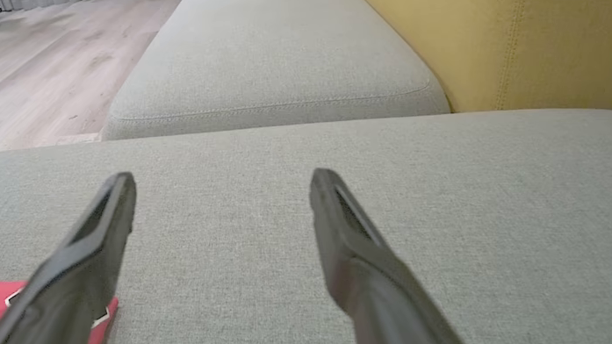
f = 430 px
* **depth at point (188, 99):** 67.0 cm
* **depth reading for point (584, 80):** 60.9 cm
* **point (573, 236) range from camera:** 34.9 cm
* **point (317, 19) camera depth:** 92.4 cm
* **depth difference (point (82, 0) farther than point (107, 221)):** 333.2 cm
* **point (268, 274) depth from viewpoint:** 31.1 cm
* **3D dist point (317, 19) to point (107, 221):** 90.4 cm
